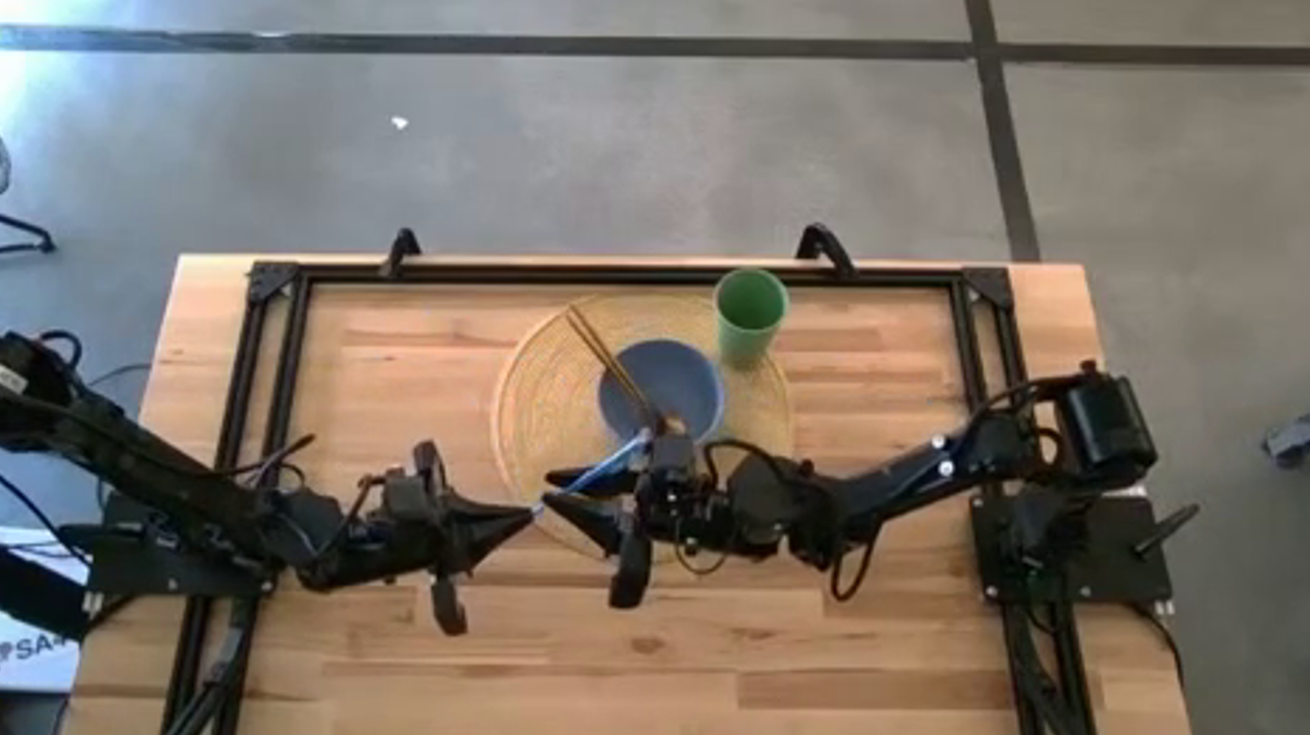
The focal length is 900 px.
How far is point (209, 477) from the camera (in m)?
0.77
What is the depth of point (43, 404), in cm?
73.3
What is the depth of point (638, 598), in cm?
75.6
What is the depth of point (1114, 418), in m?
0.68
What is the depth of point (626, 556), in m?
0.74
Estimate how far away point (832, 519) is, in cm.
79.0
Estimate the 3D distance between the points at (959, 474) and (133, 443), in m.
0.66
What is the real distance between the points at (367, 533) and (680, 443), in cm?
29.3
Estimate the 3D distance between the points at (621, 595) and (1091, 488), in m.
0.38
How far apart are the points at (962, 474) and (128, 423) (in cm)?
66.8
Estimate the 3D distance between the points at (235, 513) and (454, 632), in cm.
21.9
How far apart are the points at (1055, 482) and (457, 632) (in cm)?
50.8
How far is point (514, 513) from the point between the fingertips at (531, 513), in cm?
1.7
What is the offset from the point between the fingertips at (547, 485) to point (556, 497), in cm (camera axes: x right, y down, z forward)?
0.9, 0.9, -1.5
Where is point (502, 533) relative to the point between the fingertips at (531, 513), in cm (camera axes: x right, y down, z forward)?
-2.5, 1.8, -0.7
